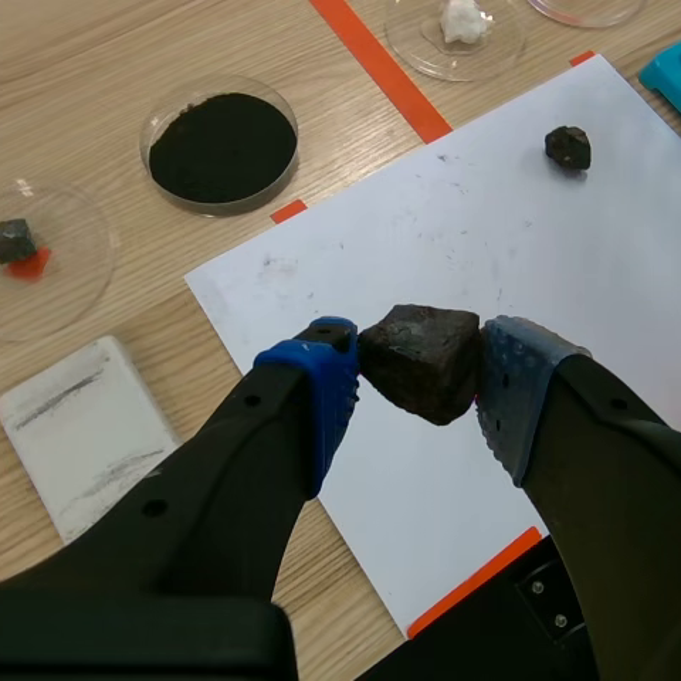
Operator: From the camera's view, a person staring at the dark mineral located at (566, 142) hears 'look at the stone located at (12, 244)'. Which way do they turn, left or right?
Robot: Left
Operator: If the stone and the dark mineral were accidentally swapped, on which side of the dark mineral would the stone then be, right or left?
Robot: Right
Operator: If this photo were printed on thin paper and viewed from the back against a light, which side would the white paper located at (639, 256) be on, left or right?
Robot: Left
